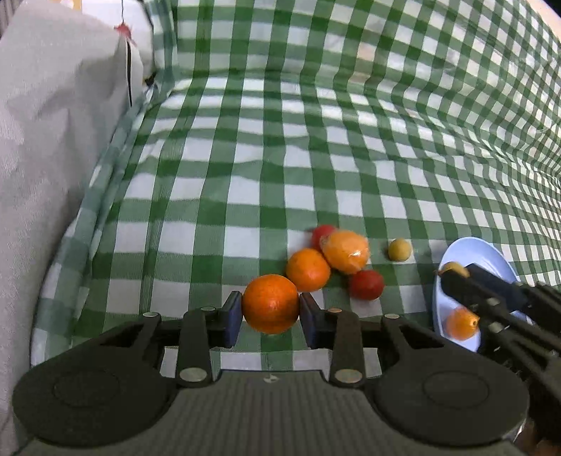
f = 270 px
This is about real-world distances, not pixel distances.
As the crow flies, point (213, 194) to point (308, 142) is 15.3 cm.
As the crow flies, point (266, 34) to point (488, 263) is 48.9 cm.
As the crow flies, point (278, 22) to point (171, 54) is 17.7 cm.
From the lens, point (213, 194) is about 27.1 cm away.
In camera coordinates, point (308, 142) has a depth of 34.2 cm.
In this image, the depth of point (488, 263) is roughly 28.9 cm.
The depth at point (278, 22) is 33.2 cm.
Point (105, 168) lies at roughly 23.4 cm from the camera.
